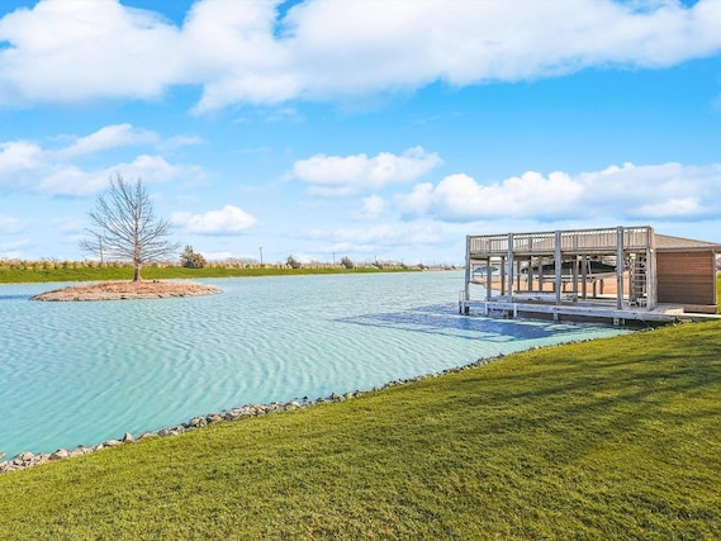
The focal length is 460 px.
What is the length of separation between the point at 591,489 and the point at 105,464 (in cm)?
474

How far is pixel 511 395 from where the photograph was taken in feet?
20.0

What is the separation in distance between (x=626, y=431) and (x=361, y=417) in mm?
2877

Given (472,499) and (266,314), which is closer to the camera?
(472,499)

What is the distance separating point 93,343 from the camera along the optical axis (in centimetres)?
1520

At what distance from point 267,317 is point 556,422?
17312mm

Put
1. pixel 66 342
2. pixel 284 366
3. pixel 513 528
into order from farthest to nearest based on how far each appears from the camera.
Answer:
pixel 66 342 → pixel 284 366 → pixel 513 528

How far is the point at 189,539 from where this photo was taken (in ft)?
11.1

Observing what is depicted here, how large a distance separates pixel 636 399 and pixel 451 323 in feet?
42.2

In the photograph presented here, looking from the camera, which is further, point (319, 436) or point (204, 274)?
point (204, 274)

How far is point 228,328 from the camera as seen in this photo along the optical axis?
1787 cm

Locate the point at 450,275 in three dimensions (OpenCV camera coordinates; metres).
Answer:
(14.75, 0.89, 76.85)

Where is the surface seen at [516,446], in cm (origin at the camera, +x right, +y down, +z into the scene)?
(150, 170, 452)

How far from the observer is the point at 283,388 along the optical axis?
9.45 metres

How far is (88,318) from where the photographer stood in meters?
21.8

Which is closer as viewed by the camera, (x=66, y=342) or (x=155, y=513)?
(x=155, y=513)

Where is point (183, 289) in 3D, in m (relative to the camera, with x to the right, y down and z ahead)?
(-13.61, 1.48, 35.28)

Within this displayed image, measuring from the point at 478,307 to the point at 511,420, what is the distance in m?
17.0

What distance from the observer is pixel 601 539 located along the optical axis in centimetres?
323

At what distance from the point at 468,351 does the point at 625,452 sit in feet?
27.8

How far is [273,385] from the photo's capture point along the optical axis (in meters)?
9.66

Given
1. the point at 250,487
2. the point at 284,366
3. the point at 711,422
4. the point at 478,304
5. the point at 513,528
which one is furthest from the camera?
the point at 478,304

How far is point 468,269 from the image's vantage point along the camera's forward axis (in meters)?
22.0
